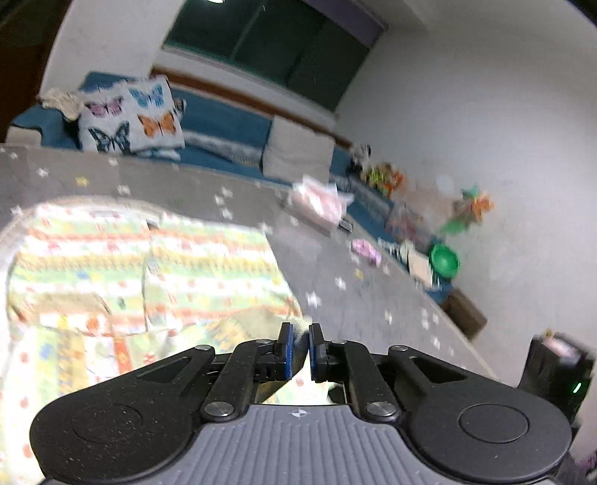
Who's closer to the camera, point 322,132 or point 527,168?
Answer:
Point 527,168.
Where along the depth axis is point 73,238, counting from the camera (meters)?
Answer:
Approximately 0.23 m.
How much more remote from the camera is point 335,92 than point 434,391 (meters)?
Answer:
Approximately 2.66 m.
is point 522,194 closer than 0.6 m to the camera
Return a boolean.
Answer:
False
Camera-to-point 359,80 range (meters)?
Answer:
Approximately 2.60 m.
How far are point 434,391 and point 527,168 from each other (meters)?
Answer:
Approximately 2.16 m.
Measure point 359,80 to point 322,132, straight line. Give it in meters.
Answer:
Approximately 0.85 m.
